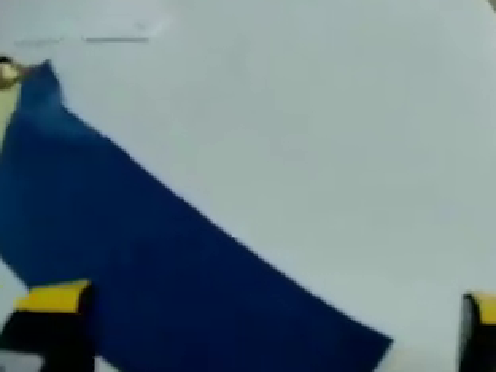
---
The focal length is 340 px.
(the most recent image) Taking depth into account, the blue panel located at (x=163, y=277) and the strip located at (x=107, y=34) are 35.7 centimetres apart.
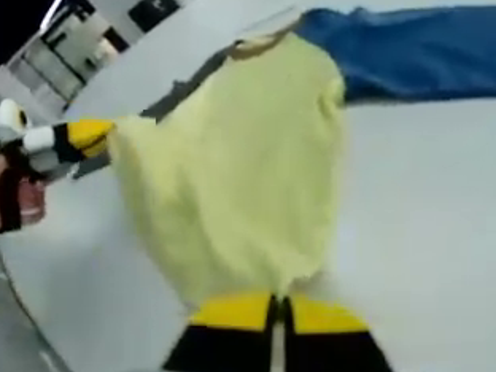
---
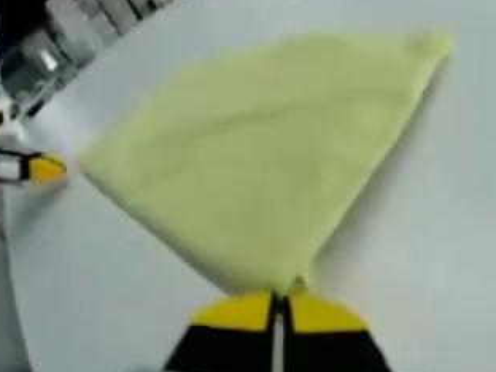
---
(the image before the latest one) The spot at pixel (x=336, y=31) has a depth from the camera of 32.4 centimetres.
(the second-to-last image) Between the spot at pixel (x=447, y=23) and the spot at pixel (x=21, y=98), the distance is 610.7 centimetres.
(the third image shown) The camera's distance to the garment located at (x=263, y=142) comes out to 20.1 centimetres.
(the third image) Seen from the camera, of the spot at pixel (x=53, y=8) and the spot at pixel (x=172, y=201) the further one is the spot at pixel (x=53, y=8).
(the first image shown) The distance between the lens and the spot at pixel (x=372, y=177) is 21.3 centimetres.
